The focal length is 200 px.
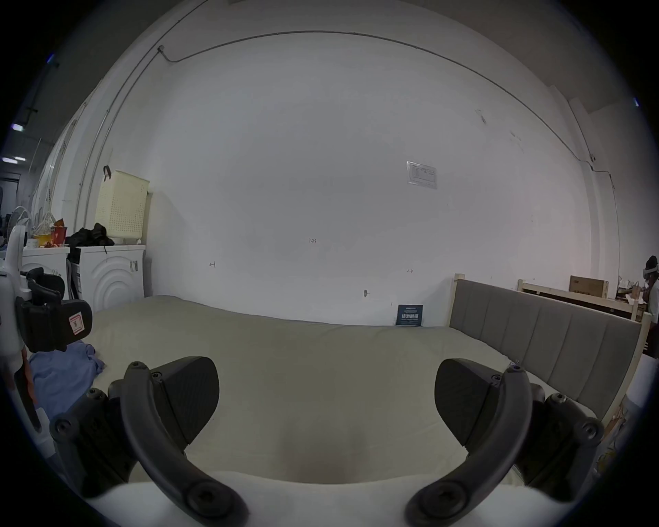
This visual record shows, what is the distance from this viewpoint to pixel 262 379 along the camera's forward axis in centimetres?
49.0

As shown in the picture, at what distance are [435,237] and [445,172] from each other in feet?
1.603

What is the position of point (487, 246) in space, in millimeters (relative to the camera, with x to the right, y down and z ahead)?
(1177, -130, 1142)

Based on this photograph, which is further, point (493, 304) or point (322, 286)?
point (322, 286)

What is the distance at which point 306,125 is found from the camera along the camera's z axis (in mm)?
1069

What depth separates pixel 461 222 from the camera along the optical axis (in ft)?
3.702

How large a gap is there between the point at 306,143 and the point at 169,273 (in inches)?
51.71

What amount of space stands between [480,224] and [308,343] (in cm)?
139.7

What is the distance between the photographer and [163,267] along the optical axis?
1091 millimetres

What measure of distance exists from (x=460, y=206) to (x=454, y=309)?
2.320 feet

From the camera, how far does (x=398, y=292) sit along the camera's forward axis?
113.6cm

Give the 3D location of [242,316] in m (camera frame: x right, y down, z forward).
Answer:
(-0.497, 0.301, 1.014)

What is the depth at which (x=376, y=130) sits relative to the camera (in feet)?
3.553

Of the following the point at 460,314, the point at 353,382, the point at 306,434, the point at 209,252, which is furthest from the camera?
the point at 209,252

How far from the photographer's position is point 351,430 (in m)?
0.336

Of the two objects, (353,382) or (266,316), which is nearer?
(353,382)

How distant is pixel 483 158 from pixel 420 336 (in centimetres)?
147.9

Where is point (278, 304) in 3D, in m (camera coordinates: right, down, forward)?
(-0.304, 0.241, 1.117)

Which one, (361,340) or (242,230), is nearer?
(361,340)

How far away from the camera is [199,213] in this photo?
42.66 inches

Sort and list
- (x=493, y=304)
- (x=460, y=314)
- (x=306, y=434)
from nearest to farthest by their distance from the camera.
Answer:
(x=306, y=434) → (x=493, y=304) → (x=460, y=314)

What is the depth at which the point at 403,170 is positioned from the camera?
1.103 metres

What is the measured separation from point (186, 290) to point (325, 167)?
1.229 m
